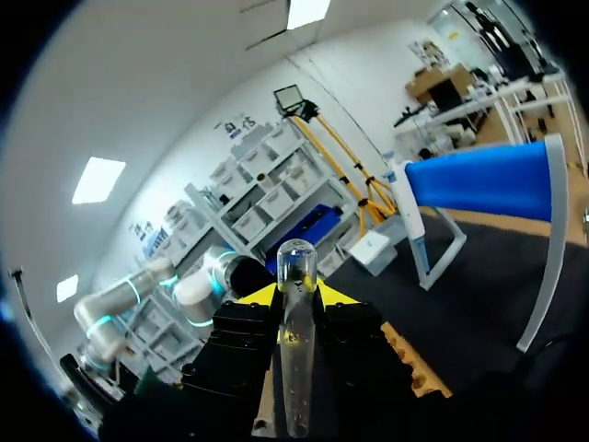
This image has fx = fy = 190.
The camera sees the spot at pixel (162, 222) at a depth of 2.19 m.
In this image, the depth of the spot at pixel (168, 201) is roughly 2.18 m.
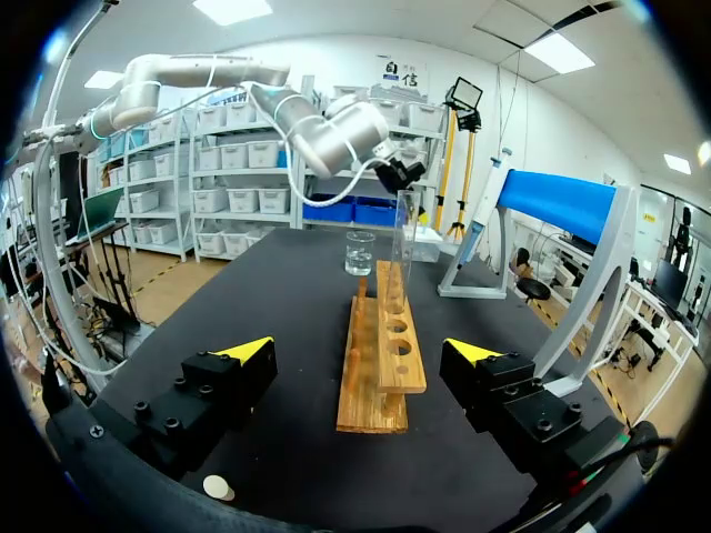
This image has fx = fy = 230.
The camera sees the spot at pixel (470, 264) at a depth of 0.62 m.
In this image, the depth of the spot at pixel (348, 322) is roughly 0.35 m.
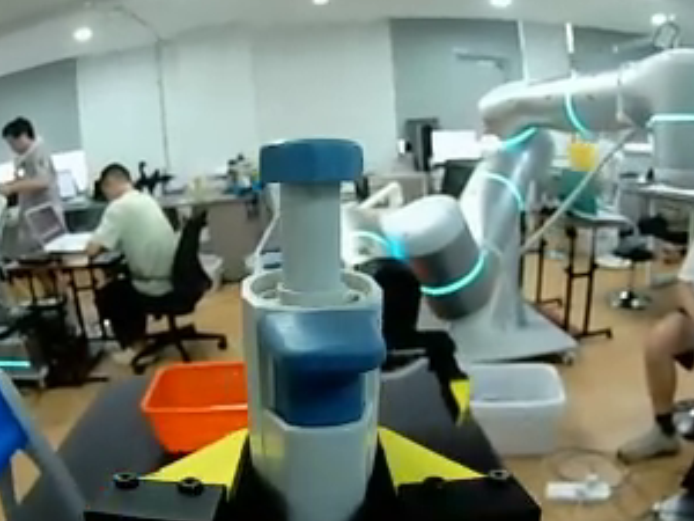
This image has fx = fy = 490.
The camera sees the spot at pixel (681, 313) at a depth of 1.50 m.
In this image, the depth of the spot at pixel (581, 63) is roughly 5.53 m.
